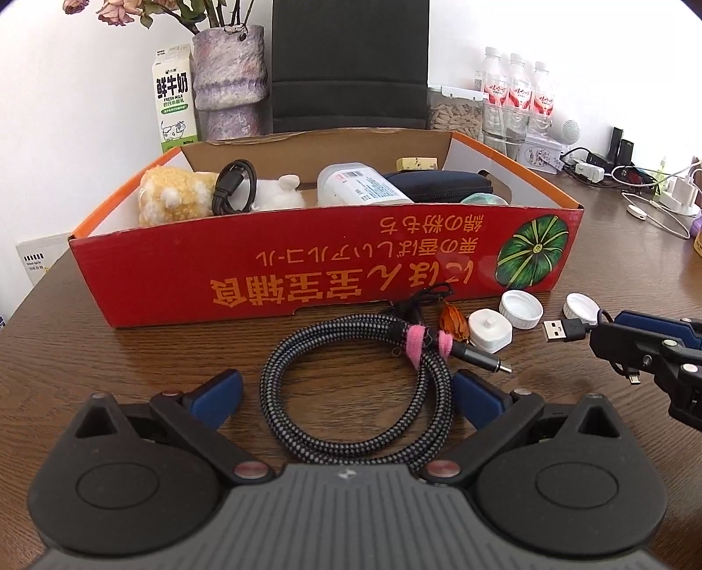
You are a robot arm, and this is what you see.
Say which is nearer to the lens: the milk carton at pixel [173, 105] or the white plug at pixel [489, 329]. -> the white plug
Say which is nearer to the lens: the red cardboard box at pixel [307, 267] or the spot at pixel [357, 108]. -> the red cardboard box at pixel [307, 267]
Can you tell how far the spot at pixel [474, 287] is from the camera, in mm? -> roughly 204 millimetres
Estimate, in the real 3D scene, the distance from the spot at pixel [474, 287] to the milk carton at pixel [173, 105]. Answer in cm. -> roughly 58.1 centimetres
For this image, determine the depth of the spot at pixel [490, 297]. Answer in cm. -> roughly 21.4 centimetres
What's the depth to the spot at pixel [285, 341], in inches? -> roughly 6.4 inches
